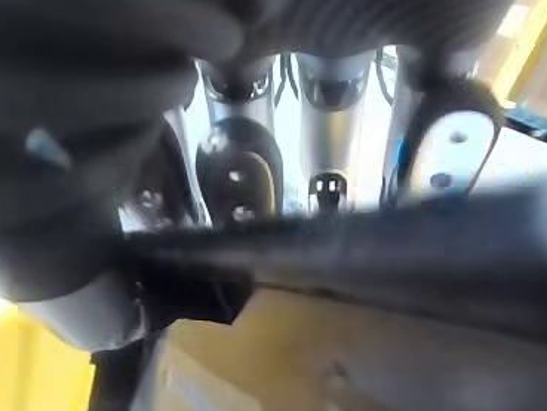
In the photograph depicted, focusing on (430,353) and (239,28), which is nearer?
(239,28)

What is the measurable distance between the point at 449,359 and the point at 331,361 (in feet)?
0.082

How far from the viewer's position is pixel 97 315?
68 mm

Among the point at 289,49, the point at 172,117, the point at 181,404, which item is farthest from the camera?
the point at 181,404

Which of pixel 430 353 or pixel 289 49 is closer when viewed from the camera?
pixel 289 49

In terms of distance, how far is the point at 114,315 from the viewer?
72mm

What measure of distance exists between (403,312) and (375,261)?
12mm

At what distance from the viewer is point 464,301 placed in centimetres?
7.4

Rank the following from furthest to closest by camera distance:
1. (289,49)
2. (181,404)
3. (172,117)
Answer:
(181,404) > (172,117) > (289,49)

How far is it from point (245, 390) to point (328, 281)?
0.046 metres

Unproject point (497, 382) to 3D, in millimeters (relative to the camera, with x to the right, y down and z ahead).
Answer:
(24, 19, 45)

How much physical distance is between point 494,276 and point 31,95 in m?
0.070

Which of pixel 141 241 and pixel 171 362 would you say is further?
pixel 171 362

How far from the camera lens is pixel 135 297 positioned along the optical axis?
77 mm

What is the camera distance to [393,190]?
0.216 feet

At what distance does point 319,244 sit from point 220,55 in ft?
0.123

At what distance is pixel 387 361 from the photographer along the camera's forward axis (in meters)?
0.084

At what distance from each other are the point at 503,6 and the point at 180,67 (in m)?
0.046

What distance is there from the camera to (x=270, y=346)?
106mm

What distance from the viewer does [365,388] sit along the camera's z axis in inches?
3.43

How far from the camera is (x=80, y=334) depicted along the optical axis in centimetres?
7.2

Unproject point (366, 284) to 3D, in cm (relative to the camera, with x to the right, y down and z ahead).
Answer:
(1.7, 1.4, 8.1)

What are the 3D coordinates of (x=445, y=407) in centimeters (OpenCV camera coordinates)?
(3.3, 3.9, 8.1)
